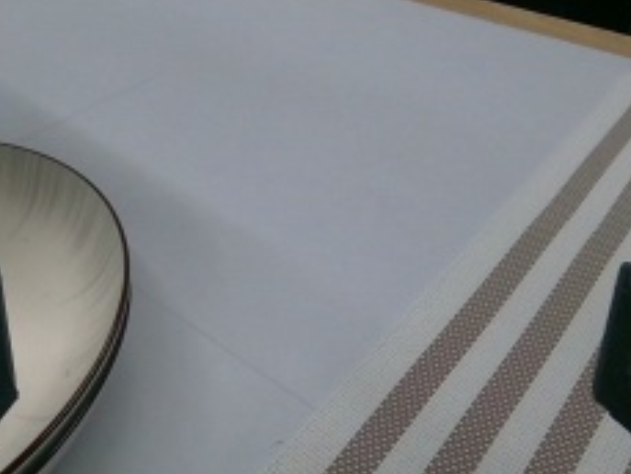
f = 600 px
Operator: Tell me if pixel x=114, y=73 is nearer to the camera than 0.2 meters. True or false?
Robot: false
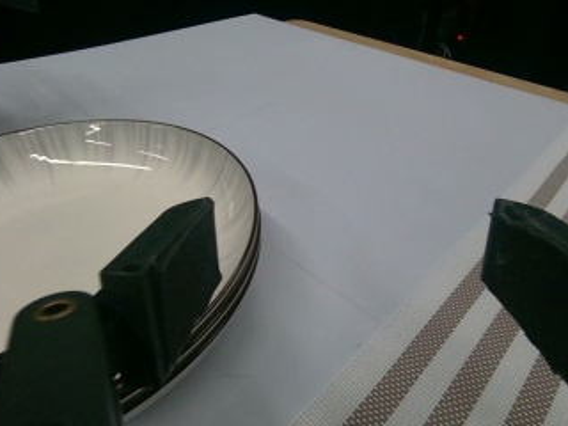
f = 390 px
Operator: Tell me if pixel x=538, y=102 is nearer to the camera than 0.2 meters. True or false?
Robot: false
